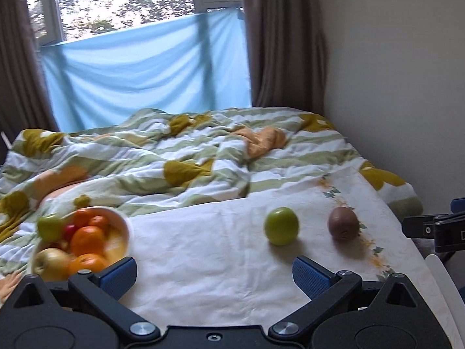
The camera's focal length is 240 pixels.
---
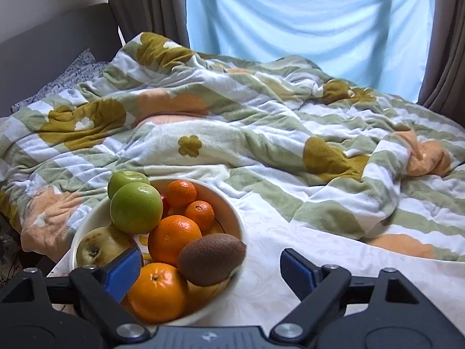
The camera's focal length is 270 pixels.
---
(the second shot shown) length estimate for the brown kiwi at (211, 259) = 62 millimeters
